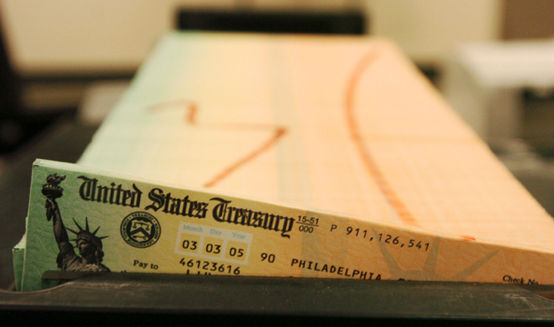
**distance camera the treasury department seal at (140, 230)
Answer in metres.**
0.199m

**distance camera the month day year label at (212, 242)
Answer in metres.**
0.202m

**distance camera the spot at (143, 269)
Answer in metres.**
0.202m

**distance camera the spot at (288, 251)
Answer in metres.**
0.203m

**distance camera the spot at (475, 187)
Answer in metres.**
0.251m

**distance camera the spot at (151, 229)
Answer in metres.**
0.199m

